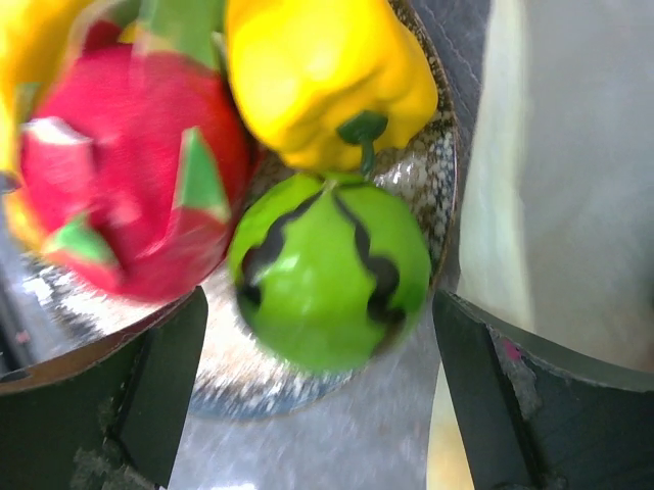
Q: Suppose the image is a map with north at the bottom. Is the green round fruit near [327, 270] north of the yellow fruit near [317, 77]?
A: yes
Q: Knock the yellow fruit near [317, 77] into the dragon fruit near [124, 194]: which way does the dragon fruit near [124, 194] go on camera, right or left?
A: left
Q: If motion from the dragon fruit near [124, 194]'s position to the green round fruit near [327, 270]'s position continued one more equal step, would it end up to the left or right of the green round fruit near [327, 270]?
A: right
